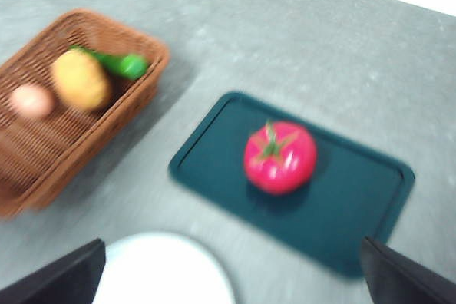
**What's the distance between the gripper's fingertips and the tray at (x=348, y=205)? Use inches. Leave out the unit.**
11.9

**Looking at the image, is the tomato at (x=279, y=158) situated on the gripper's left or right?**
right

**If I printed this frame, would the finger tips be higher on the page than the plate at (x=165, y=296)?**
Yes

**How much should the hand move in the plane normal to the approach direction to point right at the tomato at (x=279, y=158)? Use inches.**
right: 1.9 / down: 2.0

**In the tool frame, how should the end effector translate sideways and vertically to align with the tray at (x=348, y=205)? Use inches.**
right: 5.2 / down: 4.5

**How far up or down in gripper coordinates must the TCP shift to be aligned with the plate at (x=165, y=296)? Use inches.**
down: 7.5

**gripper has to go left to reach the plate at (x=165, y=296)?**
Yes

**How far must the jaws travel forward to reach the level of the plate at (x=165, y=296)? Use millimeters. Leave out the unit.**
188

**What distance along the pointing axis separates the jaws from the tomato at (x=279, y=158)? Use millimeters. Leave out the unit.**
233

